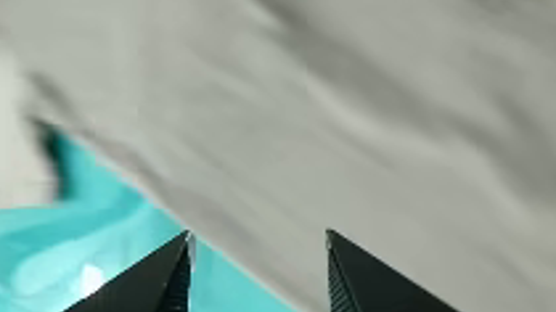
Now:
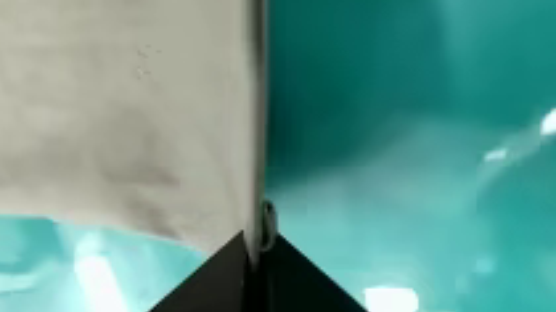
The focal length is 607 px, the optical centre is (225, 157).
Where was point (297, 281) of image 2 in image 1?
on the gripper
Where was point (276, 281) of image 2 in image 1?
on the gripper
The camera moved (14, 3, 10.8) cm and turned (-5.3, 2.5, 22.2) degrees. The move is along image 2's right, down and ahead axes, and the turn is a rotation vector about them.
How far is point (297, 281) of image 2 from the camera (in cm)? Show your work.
In image 1: it moves with the camera, so can't triangulate
Depth: about 13.1 cm
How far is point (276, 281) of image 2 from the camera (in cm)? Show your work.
In image 1: it moves with the camera, so can't triangulate
Depth: about 13.6 cm
